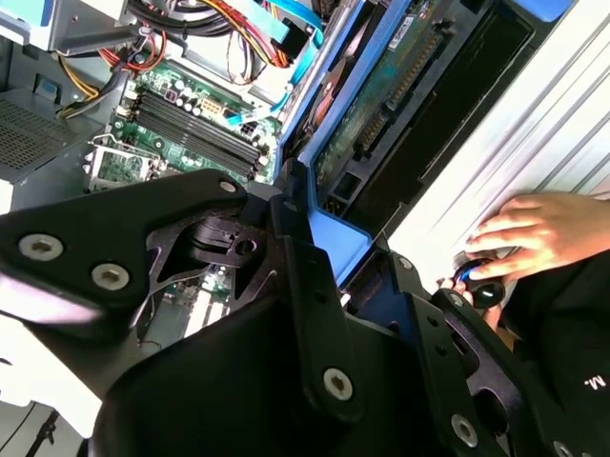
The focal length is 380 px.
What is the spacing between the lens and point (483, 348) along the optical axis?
10.4cm

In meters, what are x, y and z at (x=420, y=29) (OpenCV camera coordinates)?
(0.037, -0.062, 0.118)

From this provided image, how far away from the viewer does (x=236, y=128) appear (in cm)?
38.5

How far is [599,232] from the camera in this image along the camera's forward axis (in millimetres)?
418

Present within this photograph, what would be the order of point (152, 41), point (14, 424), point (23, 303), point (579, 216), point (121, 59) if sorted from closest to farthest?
1. point (23, 303)
2. point (121, 59)
3. point (152, 41)
4. point (579, 216)
5. point (14, 424)

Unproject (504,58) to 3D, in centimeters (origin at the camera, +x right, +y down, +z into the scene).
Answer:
(6.0, -5.0, 11.2)

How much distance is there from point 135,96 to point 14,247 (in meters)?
0.335

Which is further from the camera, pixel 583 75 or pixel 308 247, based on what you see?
pixel 583 75

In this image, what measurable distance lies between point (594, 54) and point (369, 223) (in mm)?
393

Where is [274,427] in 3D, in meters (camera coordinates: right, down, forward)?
(-0.005, 0.033, 0.061)

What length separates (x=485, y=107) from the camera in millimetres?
118

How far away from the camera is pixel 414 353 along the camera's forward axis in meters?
0.086

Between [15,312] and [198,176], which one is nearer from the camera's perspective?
[15,312]

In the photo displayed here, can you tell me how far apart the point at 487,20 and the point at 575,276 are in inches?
21.92

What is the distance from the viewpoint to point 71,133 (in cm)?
35.6

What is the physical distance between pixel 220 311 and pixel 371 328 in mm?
420

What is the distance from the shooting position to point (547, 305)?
563 mm

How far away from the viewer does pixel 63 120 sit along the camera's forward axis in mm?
366

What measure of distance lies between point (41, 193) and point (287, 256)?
1.055 ft

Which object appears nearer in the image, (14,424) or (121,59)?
(121,59)

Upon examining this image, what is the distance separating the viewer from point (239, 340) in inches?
2.85

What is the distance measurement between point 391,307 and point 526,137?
15.64 inches

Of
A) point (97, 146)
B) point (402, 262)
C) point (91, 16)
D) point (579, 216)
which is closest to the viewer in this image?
point (402, 262)
